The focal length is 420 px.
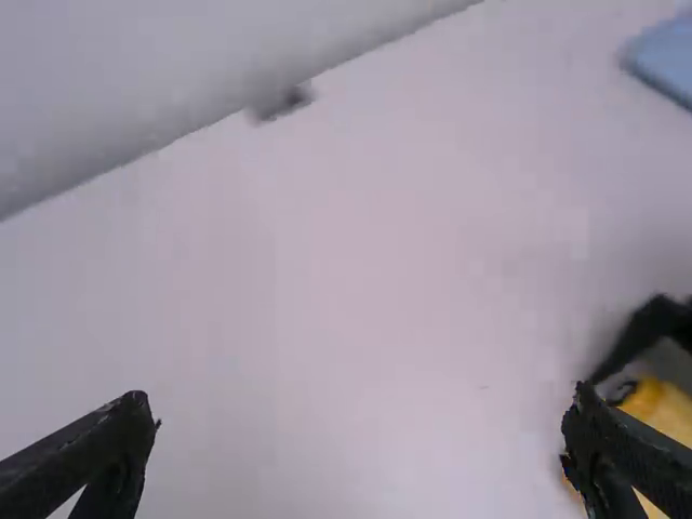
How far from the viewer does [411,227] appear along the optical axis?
1.146ft

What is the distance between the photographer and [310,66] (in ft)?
1.495

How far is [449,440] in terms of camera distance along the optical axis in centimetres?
26.9

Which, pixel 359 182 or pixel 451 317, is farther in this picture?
pixel 359 182

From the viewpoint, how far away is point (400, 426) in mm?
270

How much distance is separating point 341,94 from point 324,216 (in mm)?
155

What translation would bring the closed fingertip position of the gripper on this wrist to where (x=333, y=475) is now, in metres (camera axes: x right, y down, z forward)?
(-0.014, 0.093, 0.158)

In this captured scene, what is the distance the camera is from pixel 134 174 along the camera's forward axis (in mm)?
356

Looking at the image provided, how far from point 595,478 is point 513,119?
407mm

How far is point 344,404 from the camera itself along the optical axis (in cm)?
27.4

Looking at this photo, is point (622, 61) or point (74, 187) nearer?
point (74, 187)

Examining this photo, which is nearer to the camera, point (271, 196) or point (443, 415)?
point (443, 415)

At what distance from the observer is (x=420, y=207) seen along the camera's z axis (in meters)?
0.361

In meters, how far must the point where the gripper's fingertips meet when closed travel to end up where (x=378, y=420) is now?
0.189

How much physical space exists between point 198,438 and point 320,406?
0.077m

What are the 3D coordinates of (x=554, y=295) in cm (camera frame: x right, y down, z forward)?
(15.5, 2.5, 32.7)

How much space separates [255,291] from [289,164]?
0.414 feet

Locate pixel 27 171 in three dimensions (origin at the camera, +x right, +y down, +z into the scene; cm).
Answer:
(-26.2, -7.4, 33.4)

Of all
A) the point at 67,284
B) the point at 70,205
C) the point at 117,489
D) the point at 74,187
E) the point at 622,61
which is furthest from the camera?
the point at 622,61

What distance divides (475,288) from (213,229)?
210 mm

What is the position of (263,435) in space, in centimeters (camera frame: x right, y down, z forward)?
(-5.7, 10.7, 26.1)

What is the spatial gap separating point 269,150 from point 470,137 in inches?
7.56

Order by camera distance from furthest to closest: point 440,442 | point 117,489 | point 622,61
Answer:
point 622,61, point 440,442, point 117,489

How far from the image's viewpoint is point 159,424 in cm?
25.9

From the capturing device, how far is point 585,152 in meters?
0.410

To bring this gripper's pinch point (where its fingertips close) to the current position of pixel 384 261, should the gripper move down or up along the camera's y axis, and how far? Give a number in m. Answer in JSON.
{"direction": "up", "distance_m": 0.036}

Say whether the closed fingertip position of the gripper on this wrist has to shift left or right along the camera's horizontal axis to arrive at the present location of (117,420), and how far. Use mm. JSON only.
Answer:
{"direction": "left", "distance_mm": 47}
